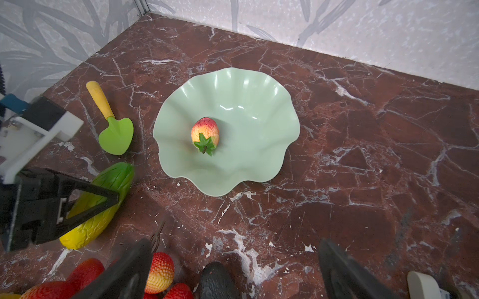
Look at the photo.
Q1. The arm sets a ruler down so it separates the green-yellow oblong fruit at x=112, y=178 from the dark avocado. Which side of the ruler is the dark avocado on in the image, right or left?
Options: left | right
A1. right

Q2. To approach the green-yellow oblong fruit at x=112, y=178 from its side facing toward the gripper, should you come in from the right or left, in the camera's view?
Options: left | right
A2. right

